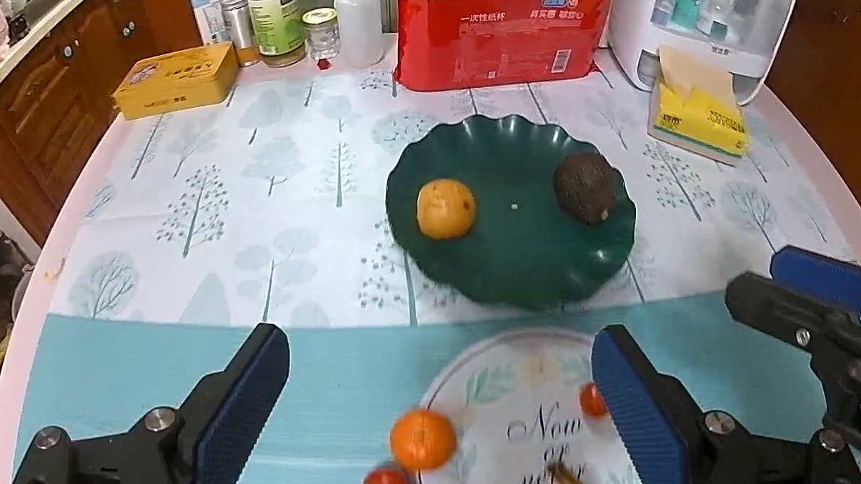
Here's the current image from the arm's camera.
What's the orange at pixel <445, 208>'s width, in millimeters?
About 53 mm.
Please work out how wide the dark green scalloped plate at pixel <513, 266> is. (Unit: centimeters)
About 24 cm.
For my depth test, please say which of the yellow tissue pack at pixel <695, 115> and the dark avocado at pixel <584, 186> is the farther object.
The yellow tissue pack.
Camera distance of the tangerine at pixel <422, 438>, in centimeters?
About 26 cm.
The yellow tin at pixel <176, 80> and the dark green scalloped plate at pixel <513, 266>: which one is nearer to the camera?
The dark green scalloped plate.
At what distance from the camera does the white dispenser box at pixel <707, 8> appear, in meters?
About 0.50 m.
